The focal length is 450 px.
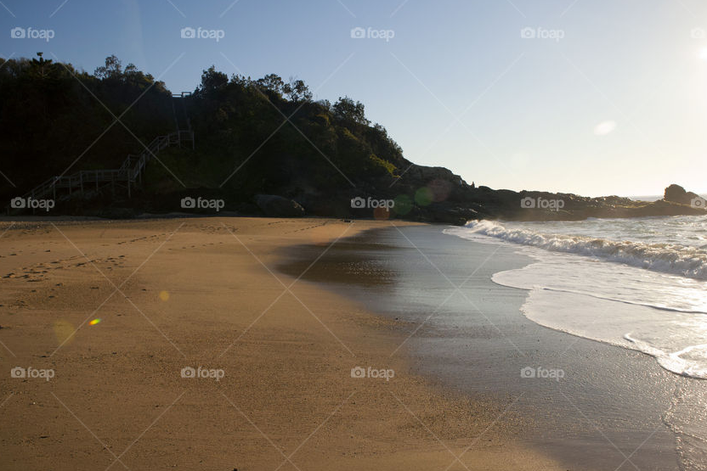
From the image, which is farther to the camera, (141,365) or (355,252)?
(355,252)

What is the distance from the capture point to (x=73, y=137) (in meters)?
31.9

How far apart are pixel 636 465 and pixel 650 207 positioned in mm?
50455

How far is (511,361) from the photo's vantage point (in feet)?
14.3

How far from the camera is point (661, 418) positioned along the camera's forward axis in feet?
10.5

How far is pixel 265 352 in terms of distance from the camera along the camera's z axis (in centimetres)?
439

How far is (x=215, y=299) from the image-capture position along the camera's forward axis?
21.2ft

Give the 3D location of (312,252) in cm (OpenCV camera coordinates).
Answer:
(-121, 49, 1314)

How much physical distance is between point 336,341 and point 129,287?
12.7 feet

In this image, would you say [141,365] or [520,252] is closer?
[141,365]

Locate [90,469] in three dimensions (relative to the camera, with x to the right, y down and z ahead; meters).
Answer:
(-1.42, 1.27, 2.48)

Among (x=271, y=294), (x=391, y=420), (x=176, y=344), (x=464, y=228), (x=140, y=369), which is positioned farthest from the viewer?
(x=464, y=228)

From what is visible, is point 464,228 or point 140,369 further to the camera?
point 464,228

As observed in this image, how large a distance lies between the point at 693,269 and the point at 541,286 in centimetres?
430

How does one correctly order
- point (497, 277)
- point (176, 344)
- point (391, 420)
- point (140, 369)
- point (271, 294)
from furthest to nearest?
point (497, 277), point (271, 294), point (176, 344), point (140, 369), point (391, 420)

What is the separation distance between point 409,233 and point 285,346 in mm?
17594

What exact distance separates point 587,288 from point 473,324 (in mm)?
3733

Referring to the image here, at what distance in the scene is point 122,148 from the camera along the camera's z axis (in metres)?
32.2

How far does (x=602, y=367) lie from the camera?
418 cm

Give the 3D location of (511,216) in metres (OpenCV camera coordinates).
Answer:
(13.80, -1.65, 38.92)

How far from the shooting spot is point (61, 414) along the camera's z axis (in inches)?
118

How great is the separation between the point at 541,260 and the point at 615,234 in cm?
1042

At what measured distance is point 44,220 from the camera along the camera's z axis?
2111 cm
